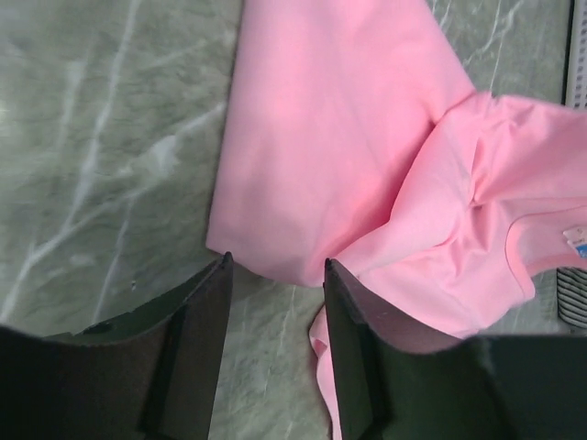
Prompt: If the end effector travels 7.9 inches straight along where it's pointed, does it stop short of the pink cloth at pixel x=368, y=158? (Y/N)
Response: N

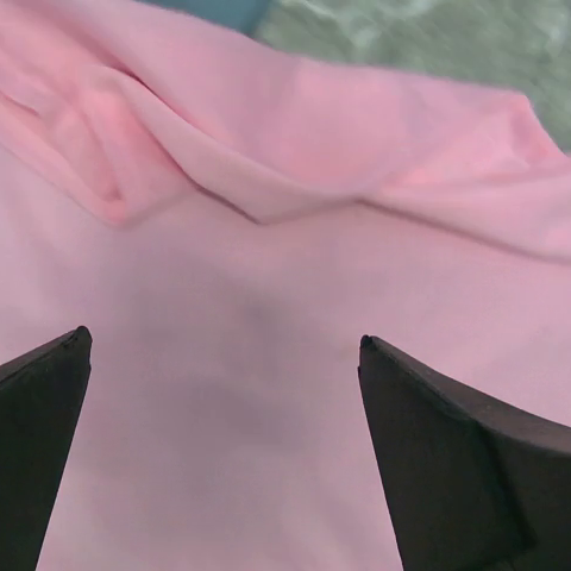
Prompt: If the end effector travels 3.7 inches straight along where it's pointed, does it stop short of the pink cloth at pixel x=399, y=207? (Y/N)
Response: Y

